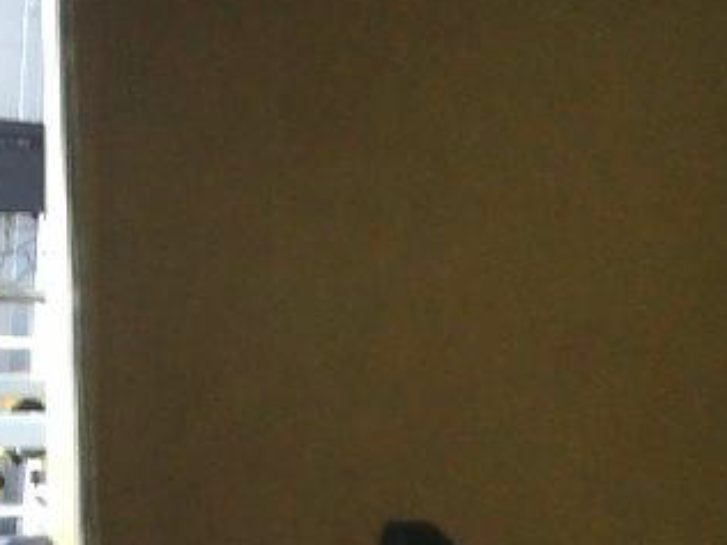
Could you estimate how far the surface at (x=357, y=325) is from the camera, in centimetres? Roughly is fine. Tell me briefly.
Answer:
Approximately 17 cm.
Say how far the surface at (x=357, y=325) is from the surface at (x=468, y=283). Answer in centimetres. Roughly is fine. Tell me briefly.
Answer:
2 cm
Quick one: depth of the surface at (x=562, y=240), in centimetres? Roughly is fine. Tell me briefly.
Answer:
Roughly 18 cm.
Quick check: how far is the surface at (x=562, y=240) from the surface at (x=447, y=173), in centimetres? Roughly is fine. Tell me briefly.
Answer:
Estimated: 2 cm.
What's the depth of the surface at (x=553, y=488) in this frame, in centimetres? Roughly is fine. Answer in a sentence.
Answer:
The camera is 18 cm from the surface at (x=553, y=488).
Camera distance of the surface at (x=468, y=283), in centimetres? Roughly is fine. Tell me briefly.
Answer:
Around 17 cm.
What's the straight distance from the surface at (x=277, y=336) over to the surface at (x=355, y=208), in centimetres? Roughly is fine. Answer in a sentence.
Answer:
They're about 2 cm apart.
